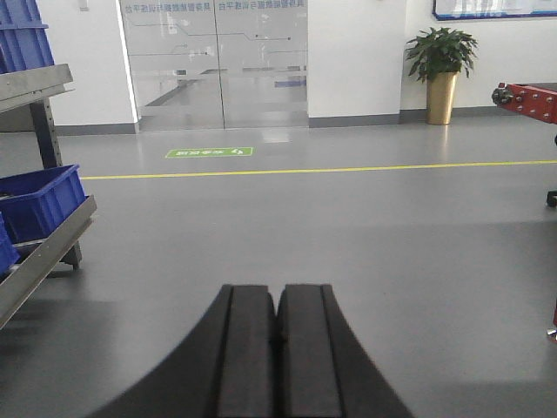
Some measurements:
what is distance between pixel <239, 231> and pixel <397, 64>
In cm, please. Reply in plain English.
approx 284cm
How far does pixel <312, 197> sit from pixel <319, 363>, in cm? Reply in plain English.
Approximately 256cm.
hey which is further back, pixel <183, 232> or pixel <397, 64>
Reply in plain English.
Pixel <397, 64>, I'd say.
